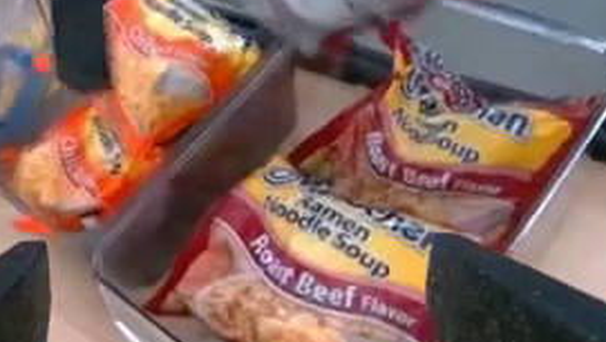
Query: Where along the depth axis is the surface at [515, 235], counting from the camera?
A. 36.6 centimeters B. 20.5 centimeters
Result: A.
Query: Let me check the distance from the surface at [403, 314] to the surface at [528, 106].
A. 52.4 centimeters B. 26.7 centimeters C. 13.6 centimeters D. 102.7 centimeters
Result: C.
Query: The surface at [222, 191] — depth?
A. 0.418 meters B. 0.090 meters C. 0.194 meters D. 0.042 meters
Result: A.
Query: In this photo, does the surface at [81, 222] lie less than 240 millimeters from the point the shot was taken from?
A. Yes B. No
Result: B.
